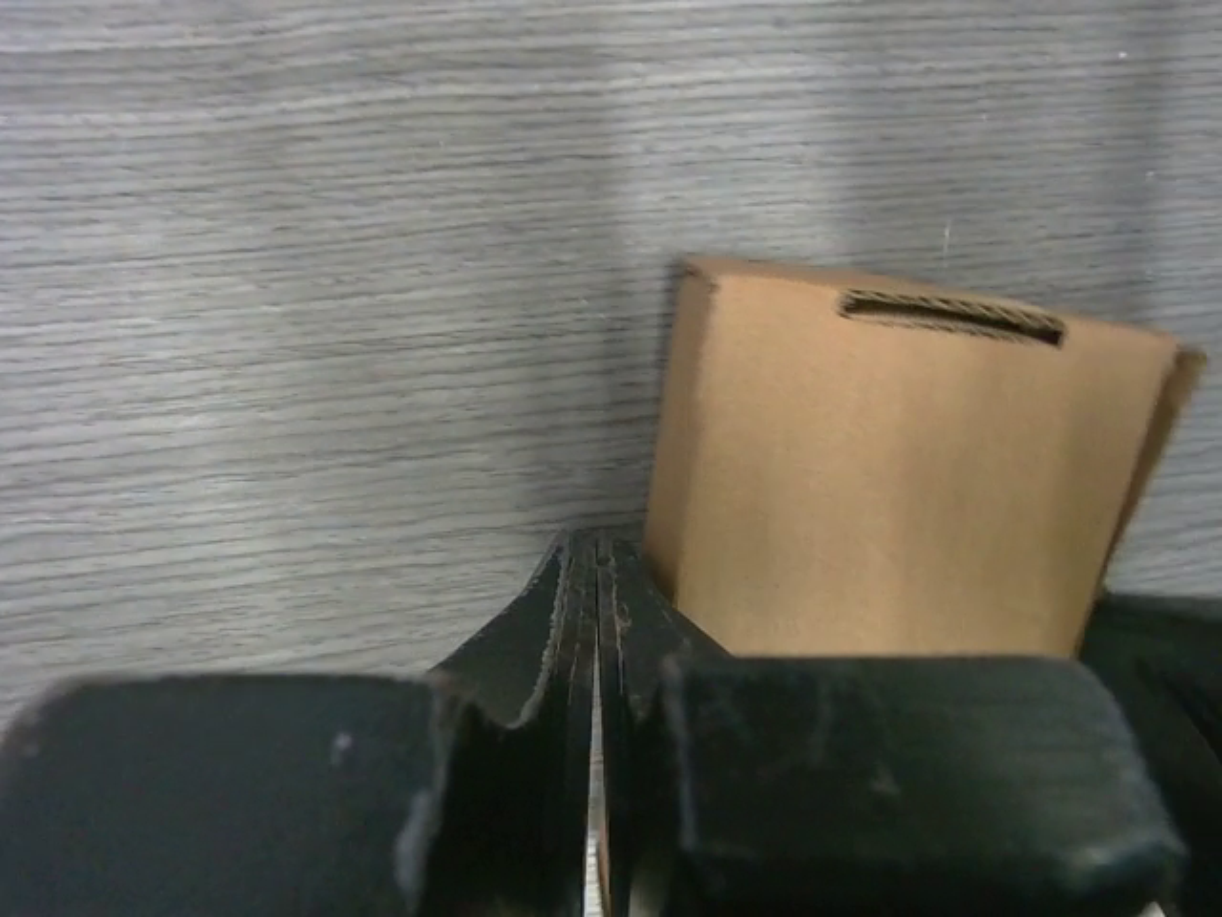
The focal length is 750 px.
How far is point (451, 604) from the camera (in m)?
0.15
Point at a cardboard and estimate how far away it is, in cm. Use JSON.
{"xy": [902, 467], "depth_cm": 12.3}
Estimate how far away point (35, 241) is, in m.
0.12
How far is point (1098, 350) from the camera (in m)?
0.12
